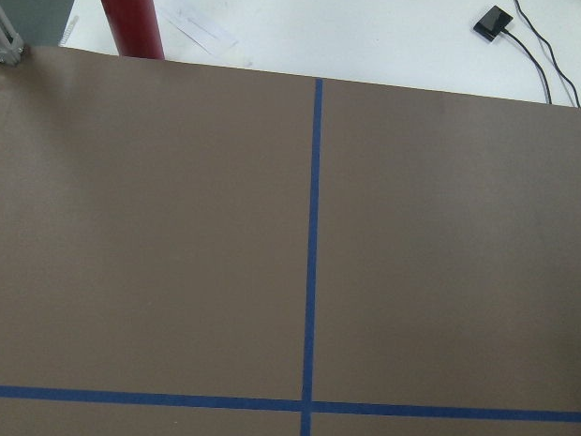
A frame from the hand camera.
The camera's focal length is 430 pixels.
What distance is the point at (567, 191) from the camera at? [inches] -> 21.8 in
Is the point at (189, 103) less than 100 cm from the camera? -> Yes
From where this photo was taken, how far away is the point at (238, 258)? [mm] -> 473 mm
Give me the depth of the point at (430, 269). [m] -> 0.494 m
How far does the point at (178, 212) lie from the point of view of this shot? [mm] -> 484 mm
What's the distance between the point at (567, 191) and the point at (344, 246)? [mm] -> 306 mm
